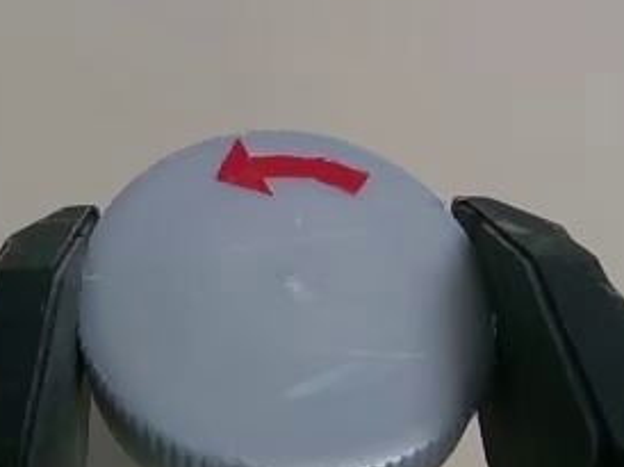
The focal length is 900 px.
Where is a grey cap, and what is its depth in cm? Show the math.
Position in the image: (281, 342)
Opposite edges: (83, 325), (486, 325)
Size in pixels = 486 - 83 = 403 px
Real size ≈ 4.8 cm
Depth = focal length × real size / size in pixels = 900 × 4.8 / 403 = 10.7 cm
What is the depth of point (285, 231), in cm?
11.2
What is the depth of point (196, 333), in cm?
10.2
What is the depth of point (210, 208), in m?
0.11
